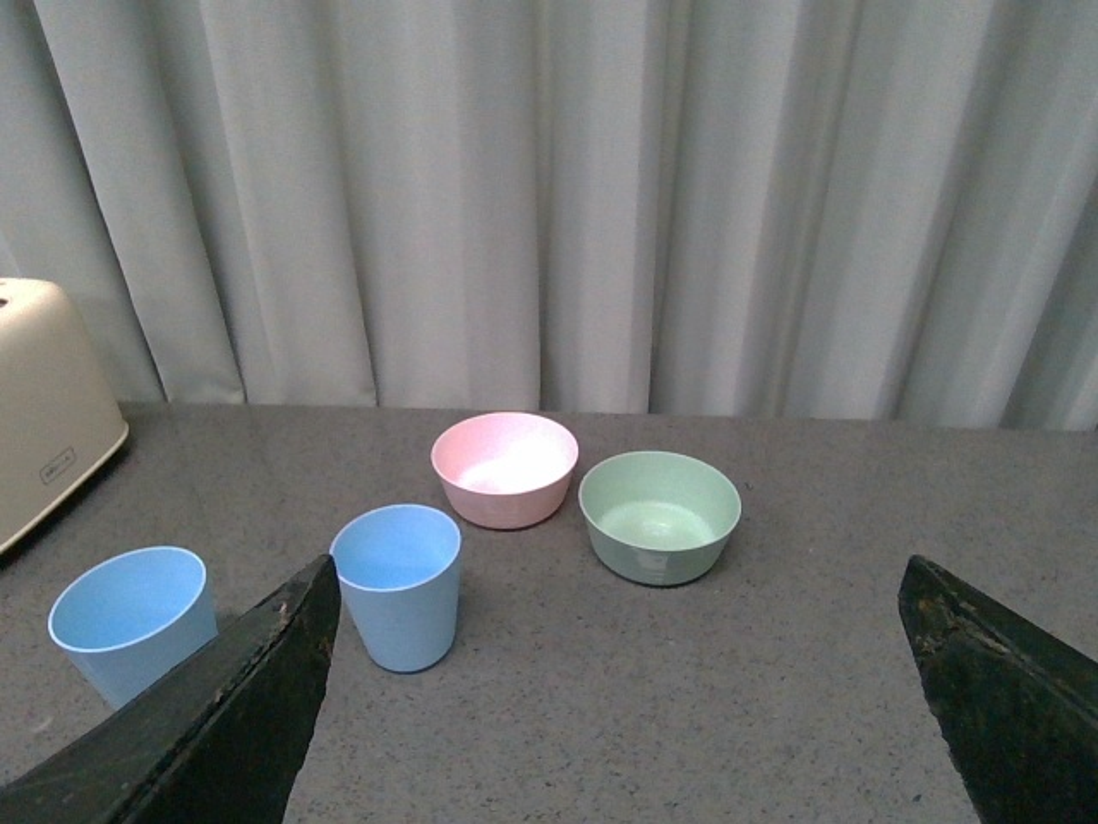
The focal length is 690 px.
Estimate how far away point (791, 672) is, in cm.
42.4
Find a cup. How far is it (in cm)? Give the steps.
Pixel: (398, 553)
Endpoints: (385, 507), (428, 666)
Span in the image = sqrt((428 - 385)**2 + (666 - 507)**2) = 165 px
Real span ~ 10.2 cm
Depth = focal length * real span / span in the image = 690 * 10.2 / 165 = 42.7 cm
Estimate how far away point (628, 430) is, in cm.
68.1
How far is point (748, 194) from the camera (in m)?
0.603
